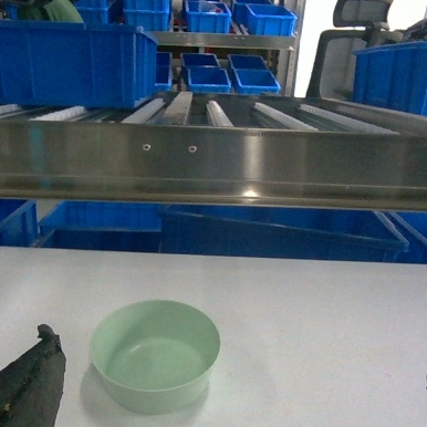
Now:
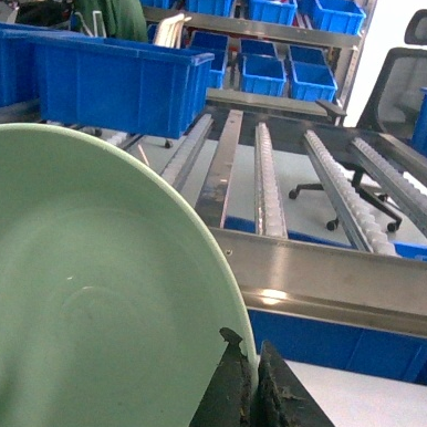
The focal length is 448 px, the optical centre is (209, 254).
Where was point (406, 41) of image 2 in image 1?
[335, 25]
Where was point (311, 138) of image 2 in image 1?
[260, 107]
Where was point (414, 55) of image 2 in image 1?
[344, 36]
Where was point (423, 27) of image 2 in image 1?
[348, 9]
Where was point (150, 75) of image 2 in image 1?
[100, 47]
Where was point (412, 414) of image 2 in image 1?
[384, 285]
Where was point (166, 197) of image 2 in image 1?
moved
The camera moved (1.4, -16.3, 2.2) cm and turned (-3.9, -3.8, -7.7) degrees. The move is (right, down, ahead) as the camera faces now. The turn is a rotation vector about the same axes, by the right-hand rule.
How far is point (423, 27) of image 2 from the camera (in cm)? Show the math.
In image 1: (348, 9)
Lens distortion: small
Without the rotation = (348, 9) rotated by (3.9, 3.8, 7.7) degrees = (424, -15)
Shift in y = -15 − 27 = -42 px
Pixels from centre = -15 − 254 = -269 px
Depth = (focal length × move down − pixels from centre × move ahead) ÷ shift = (448 × (-16.3) − (-269) × 2.2) ÷ (-42) = (-7302.4 − (-591.8)) ÷ (-42) = -6710.6 ÷ (-42) = 159.8 cm
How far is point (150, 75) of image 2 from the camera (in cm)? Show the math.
In image 1: (100, 47)
Lens distortion: small
Without the rotation = (100, 47) rotated by (3.9, 3.8, 7.7) degrees = (159, 0)
Shift in y = 0 − 75 = -75 px
Pixels from centre = 0 − 254 = -254 px
Depth = (focal length × move down − pixels from centre × move ahead) ÷ shift = (448 × (-16.3) − (-254) × 2.2) ÷ (-75) = (-7302.4 − (-558.8)) ÷ (-75) = -6743.6 ÷ (-75) = 89.9 cm
